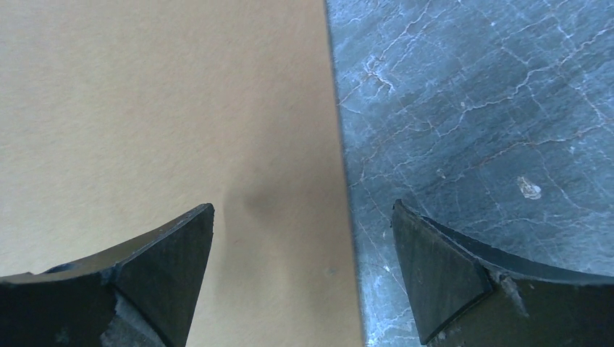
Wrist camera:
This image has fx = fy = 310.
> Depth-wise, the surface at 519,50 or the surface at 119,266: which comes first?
The surface at 119,266
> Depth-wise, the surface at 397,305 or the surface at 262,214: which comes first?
The surface at 397,305
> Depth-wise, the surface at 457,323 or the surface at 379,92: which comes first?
The surface at 457,323
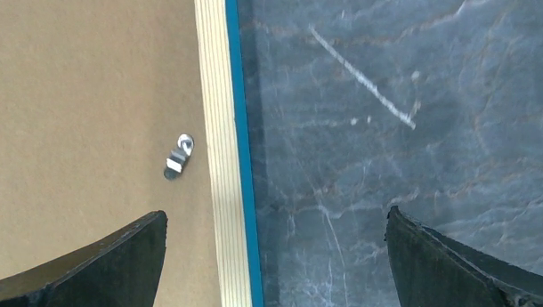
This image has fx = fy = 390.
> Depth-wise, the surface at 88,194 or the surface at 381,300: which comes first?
The surface at 381,300
